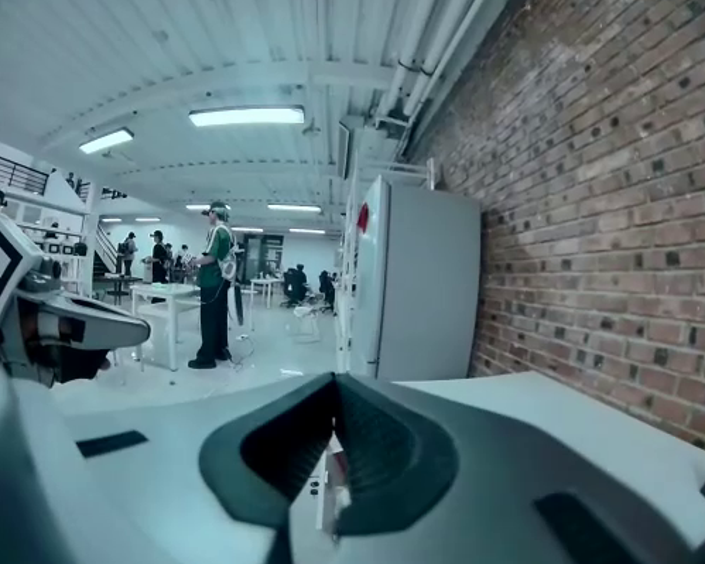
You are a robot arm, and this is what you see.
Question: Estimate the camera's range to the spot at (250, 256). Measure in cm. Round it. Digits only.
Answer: 381

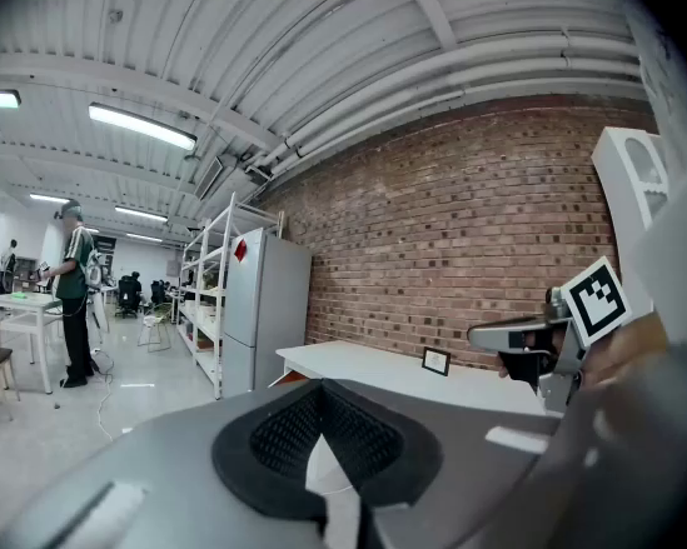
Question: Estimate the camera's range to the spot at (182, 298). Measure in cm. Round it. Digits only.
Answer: 326

